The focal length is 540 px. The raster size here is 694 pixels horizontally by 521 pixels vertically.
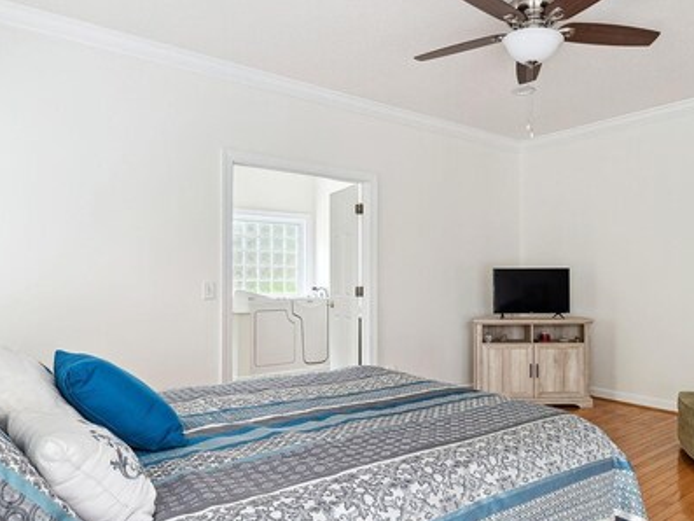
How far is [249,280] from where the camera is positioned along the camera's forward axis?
6.67 m

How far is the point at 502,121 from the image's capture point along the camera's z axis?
485 cm

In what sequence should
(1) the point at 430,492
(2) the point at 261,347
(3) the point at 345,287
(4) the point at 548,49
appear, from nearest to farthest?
1. (1) the point at 430,492
2. (4) the point at 548,49
3. (3) the point at 345,287
4. (2) the point at 261,347

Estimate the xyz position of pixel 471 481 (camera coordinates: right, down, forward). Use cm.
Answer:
(36, 64, 151)

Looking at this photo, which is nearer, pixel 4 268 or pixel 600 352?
pixel 4 268

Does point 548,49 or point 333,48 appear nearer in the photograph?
point 548,49

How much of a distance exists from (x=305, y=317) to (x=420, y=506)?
16.3 ft

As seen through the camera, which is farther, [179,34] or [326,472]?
[179,34]

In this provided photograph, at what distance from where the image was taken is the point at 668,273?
440 centimetres

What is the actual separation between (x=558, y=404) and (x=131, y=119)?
4.10 meters

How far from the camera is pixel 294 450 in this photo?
64.6 inches

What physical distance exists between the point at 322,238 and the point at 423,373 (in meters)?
2.79

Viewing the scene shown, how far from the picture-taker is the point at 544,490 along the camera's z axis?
163cm

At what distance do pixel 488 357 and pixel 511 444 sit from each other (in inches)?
126

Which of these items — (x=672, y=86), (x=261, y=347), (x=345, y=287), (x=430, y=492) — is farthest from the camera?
(x=261, y=347)

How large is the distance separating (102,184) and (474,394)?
2470 mm

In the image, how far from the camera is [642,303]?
4581 mm

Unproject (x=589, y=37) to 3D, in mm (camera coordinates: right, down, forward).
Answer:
(1166, -1066, 2485)

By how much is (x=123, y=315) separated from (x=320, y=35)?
6.73 ft

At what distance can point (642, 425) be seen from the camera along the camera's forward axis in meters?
4.05

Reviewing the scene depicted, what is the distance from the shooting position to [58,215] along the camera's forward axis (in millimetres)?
3223

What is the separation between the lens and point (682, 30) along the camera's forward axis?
2960 millimetres

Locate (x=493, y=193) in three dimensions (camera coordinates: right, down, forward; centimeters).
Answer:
(151, -68, 536)
